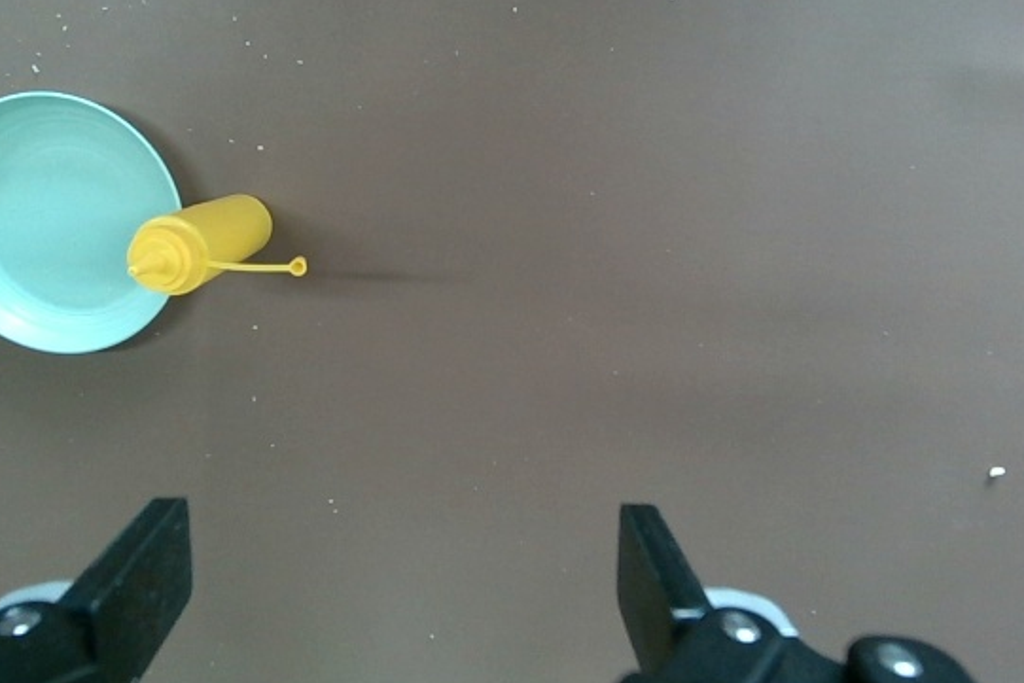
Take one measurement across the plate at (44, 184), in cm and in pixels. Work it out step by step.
Real span ≈ 19.7 cm
Edge pixels: (31, 347), (67, 96)
Apparent span = sqrt((67 - 31)^2 + (347 - 96)^2) = 254 px
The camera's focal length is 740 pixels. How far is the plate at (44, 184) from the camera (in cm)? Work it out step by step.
Depth = focal length * real span / apparent span = 740 * 19.7 / 254 = 57.4 cm
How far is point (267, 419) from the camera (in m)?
0.598
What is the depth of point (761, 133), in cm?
54.8
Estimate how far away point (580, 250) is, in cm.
56.6
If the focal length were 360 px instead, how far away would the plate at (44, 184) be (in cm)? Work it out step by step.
Depth = focal length * real span / apparent span = 360 * 19.7 / 254 = 27.9 cm
